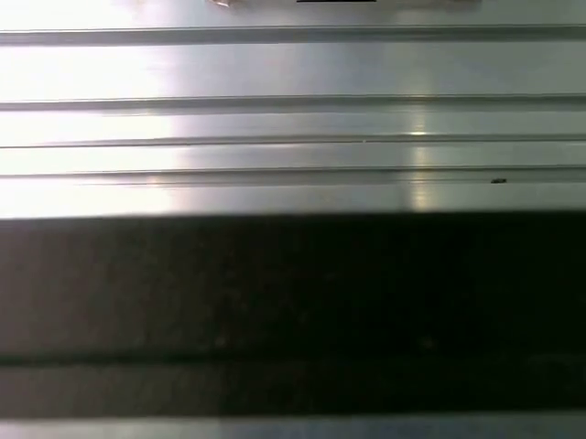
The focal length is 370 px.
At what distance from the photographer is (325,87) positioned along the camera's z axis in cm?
20.0

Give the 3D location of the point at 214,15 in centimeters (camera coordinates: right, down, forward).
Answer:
(-4.2, -11.5, 19.9)

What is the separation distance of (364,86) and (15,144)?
0.650ft

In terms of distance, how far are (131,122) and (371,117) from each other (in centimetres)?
13.3

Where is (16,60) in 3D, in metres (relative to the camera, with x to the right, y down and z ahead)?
(-0.153, -0.090, 0.200)

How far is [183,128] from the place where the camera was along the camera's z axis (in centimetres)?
20.1

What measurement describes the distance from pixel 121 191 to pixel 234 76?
91mm

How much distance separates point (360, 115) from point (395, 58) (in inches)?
1.46

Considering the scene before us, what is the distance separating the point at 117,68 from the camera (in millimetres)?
200

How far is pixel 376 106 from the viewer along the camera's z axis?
20.0cm

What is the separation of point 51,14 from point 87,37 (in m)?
0.023

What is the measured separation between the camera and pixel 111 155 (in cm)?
20.3

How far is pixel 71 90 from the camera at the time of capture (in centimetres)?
20.0

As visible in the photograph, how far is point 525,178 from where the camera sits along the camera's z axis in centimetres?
20.5

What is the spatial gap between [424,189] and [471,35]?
0.089m

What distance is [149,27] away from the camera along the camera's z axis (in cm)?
19.9

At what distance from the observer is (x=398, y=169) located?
0.206m

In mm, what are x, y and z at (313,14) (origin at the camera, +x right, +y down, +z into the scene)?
(12, -116, 199)
